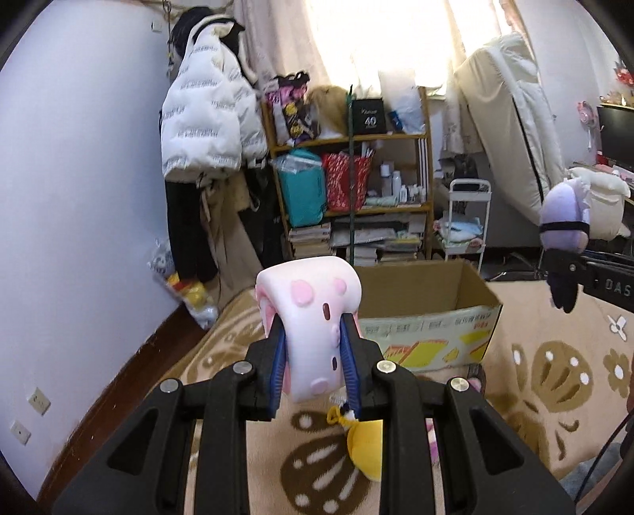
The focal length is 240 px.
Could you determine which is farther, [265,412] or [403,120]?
[403,120]

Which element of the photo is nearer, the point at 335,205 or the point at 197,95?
the point at 197,95

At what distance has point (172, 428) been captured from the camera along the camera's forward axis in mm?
45

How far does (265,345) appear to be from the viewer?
0.091m

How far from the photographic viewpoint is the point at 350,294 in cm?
11.6

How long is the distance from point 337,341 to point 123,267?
112.0 centimetres

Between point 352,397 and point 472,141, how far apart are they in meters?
1.334

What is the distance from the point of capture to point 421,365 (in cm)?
30.3

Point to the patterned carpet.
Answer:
(554, 376)

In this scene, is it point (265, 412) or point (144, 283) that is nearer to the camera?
point (265, 412)

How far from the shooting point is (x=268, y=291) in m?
0.114

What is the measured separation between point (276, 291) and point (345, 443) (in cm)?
25.6

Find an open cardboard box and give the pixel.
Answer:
[427, 312]

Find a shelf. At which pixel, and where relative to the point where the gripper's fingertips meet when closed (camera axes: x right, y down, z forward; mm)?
(390, 210), offset (339, -247, 899)

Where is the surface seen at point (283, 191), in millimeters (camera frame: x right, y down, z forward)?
(-128, -291, 1032)

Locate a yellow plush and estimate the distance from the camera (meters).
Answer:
(366, 448), 0.192 meters

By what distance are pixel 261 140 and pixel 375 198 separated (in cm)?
57.3

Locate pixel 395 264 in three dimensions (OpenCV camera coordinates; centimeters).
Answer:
(13.7, 1.0, 39.0)

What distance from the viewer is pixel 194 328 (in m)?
1.193

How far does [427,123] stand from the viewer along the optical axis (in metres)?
0.825

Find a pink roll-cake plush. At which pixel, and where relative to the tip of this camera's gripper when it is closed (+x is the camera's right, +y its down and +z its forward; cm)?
[312,312], offset (0.0, -1.1, -2.5)

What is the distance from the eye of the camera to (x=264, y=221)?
1.206 m
